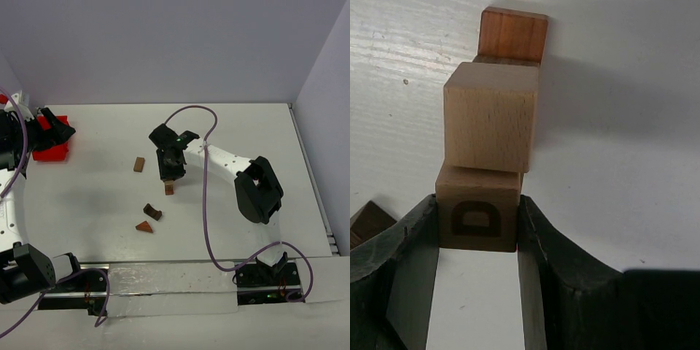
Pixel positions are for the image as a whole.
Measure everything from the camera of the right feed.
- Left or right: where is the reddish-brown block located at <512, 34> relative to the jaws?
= right
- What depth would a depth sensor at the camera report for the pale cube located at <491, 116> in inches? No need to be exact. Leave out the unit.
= 5
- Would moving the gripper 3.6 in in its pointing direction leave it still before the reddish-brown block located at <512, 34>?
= No
